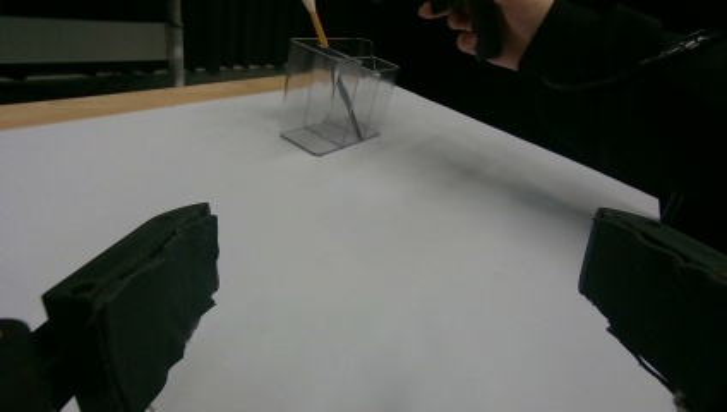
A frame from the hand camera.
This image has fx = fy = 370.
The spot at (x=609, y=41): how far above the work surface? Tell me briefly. Measured up from the work surface, the spot at (x=609, y=41) is at 172 mm.
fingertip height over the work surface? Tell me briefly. The fingertips are 114 mm off the work surface.
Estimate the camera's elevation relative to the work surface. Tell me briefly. The camera is 179 mm above the work surface.
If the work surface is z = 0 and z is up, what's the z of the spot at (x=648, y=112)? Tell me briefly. Relative to the work surface, the height of the spot at (x=648, y=112) is 129 mm.
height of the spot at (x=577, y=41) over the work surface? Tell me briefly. The spot at (x=577, y=41) is 165 mm above the work surface.
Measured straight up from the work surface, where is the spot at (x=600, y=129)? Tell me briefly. Measured up from the work surface, the spot at (x=600, y=129) is at 101 mm.
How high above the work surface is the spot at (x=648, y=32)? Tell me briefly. The spot at (x=648, y=32) is 185 mm above the work surface.
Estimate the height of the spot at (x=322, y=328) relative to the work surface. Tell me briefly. Relative to the work surface, the height of the spot at (x=322, y=328) is 0 mm.
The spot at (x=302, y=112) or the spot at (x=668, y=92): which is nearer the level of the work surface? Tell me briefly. Of the spot at (x=302, y=112) and the spot at (x=668, y=92), the spot at (x=302, y=112) is lower.
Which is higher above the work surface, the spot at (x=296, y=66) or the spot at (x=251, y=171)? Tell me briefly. The one that's higher is the spot at (x=296, y=66).
